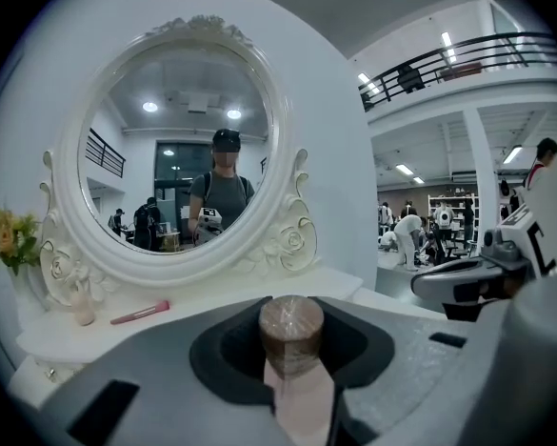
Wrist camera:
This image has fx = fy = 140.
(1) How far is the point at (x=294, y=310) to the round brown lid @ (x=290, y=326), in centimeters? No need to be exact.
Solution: about 1cm
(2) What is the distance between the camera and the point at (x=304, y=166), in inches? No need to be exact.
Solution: about 14in
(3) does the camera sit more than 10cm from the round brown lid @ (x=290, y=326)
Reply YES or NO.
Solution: NO
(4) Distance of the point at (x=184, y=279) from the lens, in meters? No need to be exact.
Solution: about 0.22m
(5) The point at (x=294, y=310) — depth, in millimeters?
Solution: about 70mm
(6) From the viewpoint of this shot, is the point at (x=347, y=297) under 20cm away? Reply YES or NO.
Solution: NO
